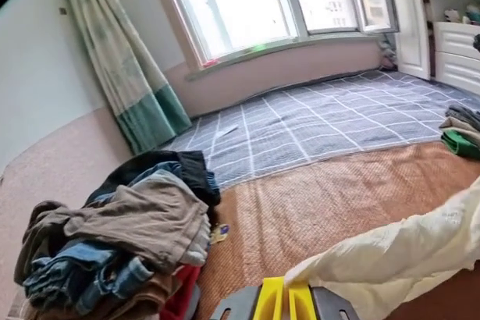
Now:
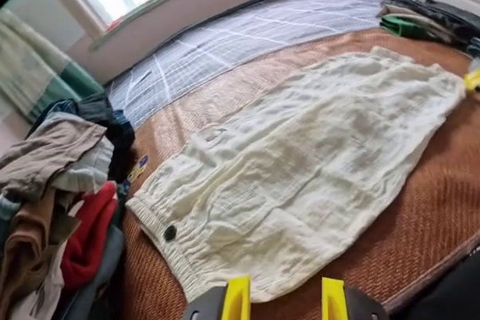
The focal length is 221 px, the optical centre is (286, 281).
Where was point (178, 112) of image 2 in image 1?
[259, 192]
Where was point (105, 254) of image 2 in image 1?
[188, 307]
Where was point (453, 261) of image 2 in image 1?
out of view
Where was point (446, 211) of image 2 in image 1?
out of view
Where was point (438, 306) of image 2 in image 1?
out of view
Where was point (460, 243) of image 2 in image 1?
out of view
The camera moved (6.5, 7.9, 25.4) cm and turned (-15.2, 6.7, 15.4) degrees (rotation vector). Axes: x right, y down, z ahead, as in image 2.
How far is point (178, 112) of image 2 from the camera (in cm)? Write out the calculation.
Same point in image 1: (259, 192)
Lens distortion: too large to triangulate
Estimated depth ≈ 86.4 cm
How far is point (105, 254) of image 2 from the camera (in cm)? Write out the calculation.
Same point in image 1: (188, 307)
Lens distortion: too large to triangulate
Estimated depth ≈ 50.5 cm
